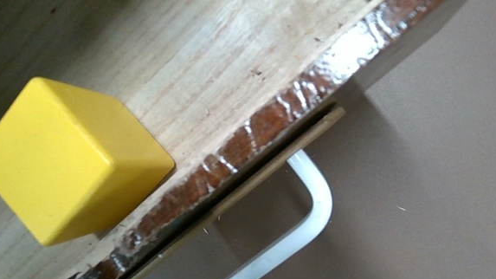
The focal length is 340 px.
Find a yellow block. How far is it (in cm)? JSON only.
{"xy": [69, 157], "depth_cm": 12.4}
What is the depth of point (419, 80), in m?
0.252
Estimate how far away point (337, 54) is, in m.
0.092
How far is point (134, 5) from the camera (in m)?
0.171
